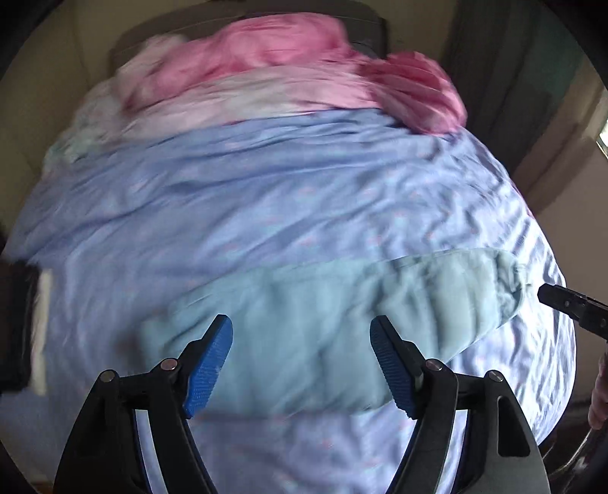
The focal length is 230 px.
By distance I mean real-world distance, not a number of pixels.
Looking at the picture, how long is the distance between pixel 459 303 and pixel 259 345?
0.227 meters

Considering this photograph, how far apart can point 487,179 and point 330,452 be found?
0.661m

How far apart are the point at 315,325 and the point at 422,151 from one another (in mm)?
439

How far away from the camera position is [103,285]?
26.6 centimetres

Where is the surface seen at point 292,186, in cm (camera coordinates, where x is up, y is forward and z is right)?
(11.2, 34.9, -1.2)

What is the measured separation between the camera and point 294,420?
8.66 inches

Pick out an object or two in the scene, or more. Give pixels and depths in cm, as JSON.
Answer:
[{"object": "bed", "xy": [304, 205], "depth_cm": 34.2}]

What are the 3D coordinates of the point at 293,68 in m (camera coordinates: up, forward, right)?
(0.465, 0.433, -0.017)

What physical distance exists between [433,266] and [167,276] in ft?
1.113

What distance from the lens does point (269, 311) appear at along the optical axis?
0.229 meters

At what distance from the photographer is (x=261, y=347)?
0.217 metres

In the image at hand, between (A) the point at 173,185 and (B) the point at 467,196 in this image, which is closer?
(A) the point at 173,185

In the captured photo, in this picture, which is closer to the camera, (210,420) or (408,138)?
(210,420)

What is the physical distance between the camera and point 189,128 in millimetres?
389

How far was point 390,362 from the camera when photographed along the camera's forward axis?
8.4 cm

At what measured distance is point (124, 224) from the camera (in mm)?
316

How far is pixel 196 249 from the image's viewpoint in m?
0.295

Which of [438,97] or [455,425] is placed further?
[438,97]
